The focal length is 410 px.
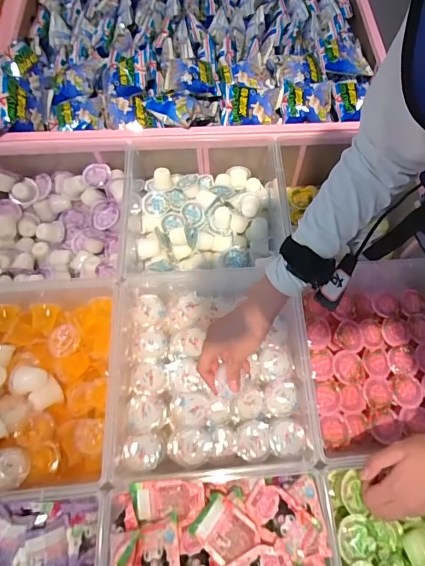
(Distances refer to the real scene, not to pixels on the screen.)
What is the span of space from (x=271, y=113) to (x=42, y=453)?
2.088 feet

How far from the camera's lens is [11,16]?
1.243m

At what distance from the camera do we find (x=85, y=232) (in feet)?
2.326

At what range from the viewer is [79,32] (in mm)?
859

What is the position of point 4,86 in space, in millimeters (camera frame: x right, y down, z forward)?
(-350, -335, 681)

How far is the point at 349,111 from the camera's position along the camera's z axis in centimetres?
71.5

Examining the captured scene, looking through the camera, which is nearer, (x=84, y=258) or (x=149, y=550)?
(x=149, y=550)

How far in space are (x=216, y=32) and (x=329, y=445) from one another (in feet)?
2.787

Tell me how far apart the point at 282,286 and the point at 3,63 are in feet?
2.143

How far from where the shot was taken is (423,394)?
62.3cm

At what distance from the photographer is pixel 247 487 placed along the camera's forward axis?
53.5cm

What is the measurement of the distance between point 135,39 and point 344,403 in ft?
2.758

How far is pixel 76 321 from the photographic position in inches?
25.64

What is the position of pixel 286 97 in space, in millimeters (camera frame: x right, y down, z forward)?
(140, -355, 724)

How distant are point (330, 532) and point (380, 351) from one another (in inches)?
10.49

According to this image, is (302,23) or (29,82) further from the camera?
(302,23)

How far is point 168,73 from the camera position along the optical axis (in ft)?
2.456

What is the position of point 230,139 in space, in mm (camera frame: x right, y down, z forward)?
(33, -256, 690)

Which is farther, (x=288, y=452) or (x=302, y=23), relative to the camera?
(x=302, y=23)

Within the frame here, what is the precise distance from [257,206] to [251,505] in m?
0.456

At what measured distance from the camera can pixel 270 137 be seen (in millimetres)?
687

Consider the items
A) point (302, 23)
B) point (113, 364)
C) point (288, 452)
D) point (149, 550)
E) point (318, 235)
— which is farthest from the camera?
point (302, 23)

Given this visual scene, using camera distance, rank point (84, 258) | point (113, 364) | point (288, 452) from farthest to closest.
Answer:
1. point (84, 258)
2. point (113, 364)
3. point (288, 452)
